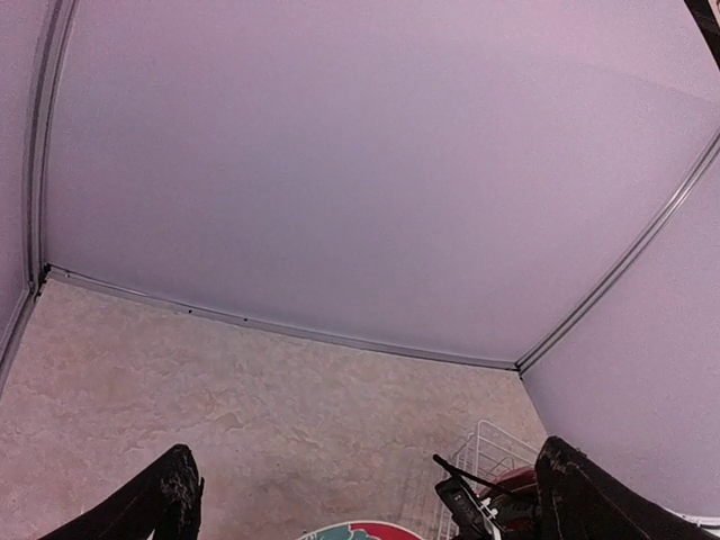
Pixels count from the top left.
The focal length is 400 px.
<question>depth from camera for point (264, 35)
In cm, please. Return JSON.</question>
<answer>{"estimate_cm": 41.4}</answer>
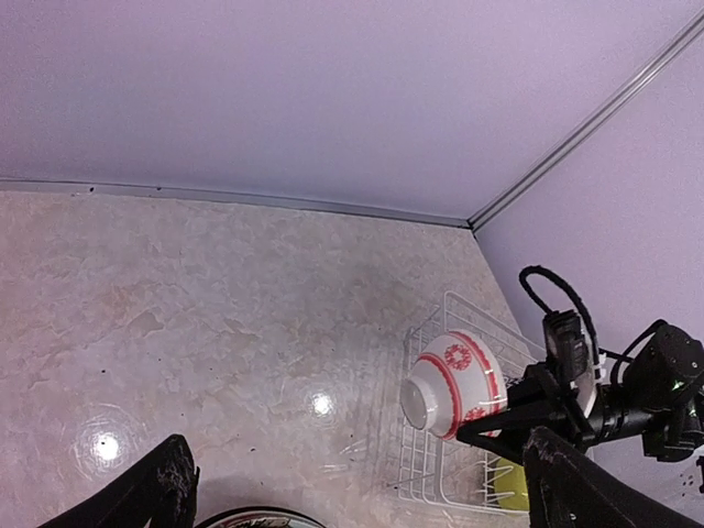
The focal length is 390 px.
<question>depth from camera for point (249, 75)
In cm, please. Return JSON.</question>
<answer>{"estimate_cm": 43.3}</answer>
